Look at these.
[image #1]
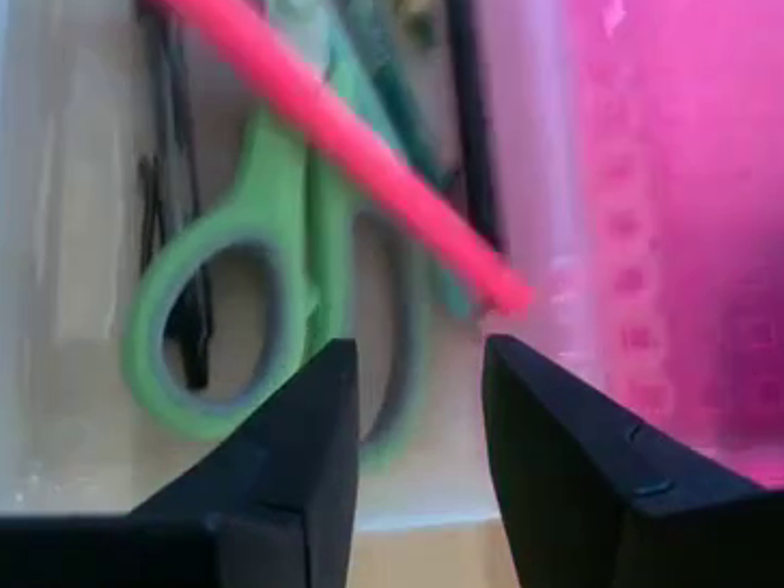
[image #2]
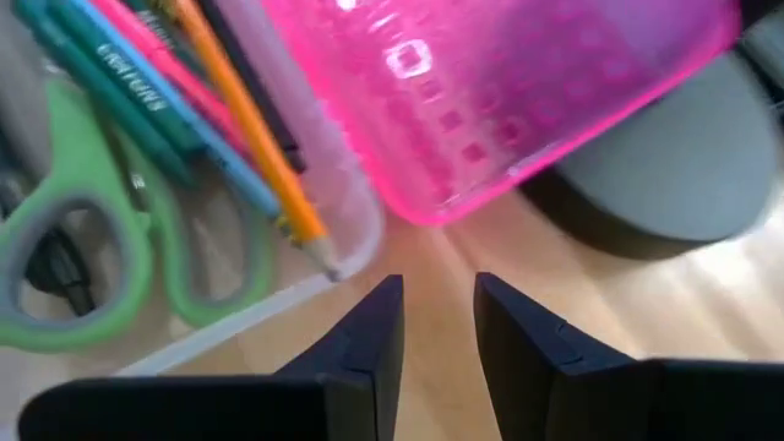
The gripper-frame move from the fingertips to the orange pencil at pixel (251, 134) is 63 mm to the left, 35 mm up and 46 mm forward.
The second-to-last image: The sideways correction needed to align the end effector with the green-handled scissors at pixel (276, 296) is 28 mm to the left.
